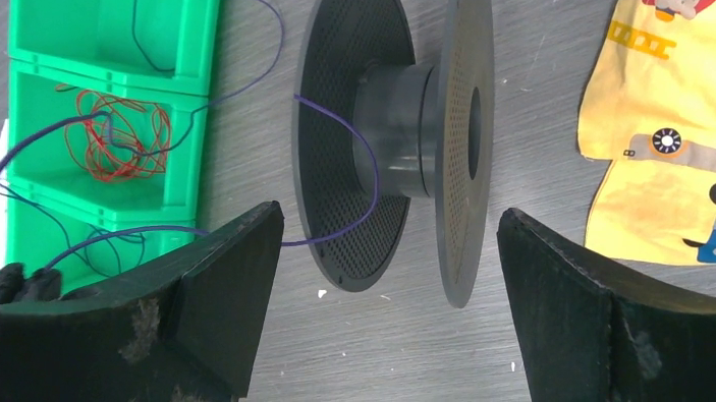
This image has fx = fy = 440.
Right now, the yellow cloth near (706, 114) is 10.0 in from the gripper tips.
The distance from the fingertips to the black perforated two-flanged spool is 3.9 in.
